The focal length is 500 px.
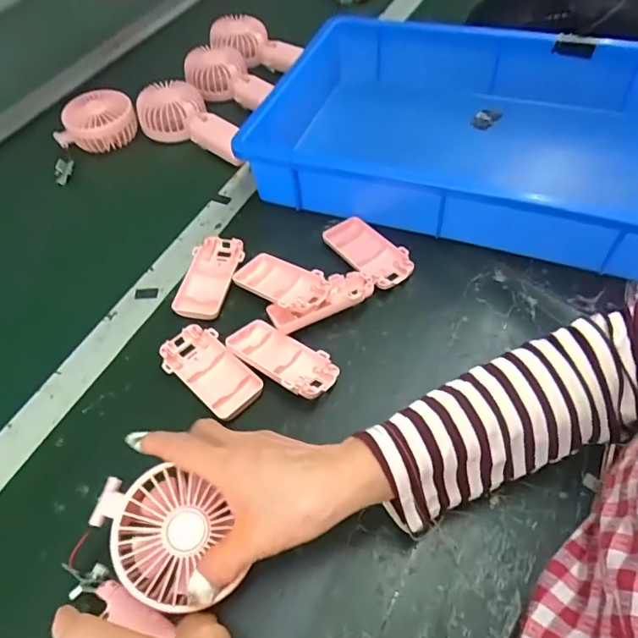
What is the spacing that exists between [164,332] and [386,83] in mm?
470

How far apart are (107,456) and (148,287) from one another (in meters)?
0.17

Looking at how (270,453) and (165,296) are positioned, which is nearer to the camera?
(270,453)

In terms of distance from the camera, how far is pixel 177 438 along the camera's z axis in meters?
0.32

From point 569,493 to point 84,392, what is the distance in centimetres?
39.0

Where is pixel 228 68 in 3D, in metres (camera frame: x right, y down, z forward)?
(-0.124, -0.342, 0.686)

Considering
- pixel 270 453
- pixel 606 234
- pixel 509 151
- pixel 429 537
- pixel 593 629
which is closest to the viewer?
pixel 593 629

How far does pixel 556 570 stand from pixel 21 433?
39.9 cm

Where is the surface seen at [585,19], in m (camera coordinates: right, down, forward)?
(0.348, -0.391, 0.655)

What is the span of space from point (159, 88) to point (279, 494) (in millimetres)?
567

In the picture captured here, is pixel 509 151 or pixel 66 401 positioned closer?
pixel 66 401

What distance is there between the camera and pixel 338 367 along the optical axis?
41.6 cm

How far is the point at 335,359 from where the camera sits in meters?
0.43

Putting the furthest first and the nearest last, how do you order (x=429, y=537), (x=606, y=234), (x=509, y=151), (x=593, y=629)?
(x=509, y=151), (x=606, y=234), (x=429, y=537), (x=593, y=629)

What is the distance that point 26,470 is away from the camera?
0.39 metres

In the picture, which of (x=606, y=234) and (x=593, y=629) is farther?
(x=606, y=234)

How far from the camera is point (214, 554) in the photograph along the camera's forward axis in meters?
0.29

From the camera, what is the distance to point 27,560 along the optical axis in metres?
0.35

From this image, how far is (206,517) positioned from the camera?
0.31 meters

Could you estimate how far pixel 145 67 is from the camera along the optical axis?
0.89 m

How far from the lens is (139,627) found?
1.000 feet

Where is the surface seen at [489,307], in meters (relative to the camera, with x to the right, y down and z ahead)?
(0.152, -0.010, 0.448)

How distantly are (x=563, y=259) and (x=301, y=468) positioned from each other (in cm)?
31.9
